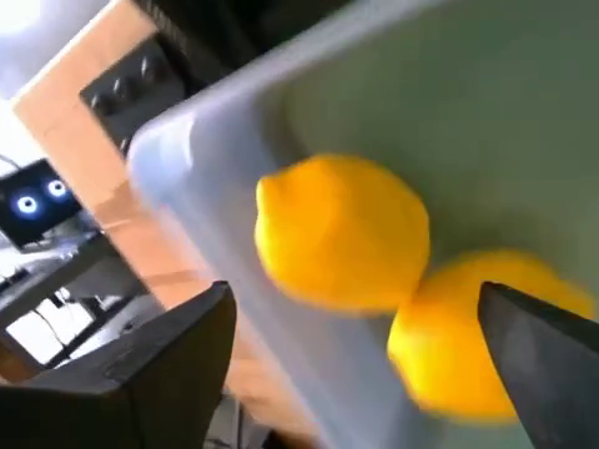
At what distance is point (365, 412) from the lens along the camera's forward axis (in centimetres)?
23.2

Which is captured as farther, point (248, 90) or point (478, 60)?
point (248, 90)

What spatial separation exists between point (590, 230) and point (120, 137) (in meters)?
0.195

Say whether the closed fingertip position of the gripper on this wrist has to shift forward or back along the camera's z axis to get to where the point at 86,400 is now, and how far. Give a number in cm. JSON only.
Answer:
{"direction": "back", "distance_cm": 5.8}

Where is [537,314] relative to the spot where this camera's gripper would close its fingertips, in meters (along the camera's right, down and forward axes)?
(0.032, -0.002, -0.029)

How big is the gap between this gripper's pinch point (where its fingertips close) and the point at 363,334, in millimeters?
111

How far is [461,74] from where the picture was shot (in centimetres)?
12.3

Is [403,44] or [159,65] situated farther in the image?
[159,65]

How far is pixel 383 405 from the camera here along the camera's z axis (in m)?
0.232

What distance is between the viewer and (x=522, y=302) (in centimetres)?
8.7

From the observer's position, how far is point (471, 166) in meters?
0.137

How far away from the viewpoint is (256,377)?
32.1 cm

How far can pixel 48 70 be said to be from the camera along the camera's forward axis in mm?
230

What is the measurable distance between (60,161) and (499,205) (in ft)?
0.888

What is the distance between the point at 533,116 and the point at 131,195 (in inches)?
8.92

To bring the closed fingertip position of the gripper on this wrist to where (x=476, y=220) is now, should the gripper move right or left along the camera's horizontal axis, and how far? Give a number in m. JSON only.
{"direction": "right", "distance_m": 0.050}

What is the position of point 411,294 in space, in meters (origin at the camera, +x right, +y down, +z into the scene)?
(0.038, 0.024, 0.135)

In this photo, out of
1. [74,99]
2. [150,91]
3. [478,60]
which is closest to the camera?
[478,60]

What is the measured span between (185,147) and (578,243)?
0.137m

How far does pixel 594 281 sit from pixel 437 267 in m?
0.056

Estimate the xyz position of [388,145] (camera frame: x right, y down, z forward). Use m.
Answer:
(0.033, -0.029, 0.149)

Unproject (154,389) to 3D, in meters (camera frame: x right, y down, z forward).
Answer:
(-0.023, 0.027, 0.066)

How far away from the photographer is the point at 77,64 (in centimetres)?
21.5

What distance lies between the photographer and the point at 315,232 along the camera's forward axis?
122 millimetres

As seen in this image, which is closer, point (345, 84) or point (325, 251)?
point (325, 251)

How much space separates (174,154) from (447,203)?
0.099 m

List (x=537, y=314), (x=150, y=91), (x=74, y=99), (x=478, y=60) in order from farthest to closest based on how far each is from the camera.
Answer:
1. (x=74, y=99)
2. (x=150, y=91)
3. (x=478, y=60)
4. (x=537, y=314)
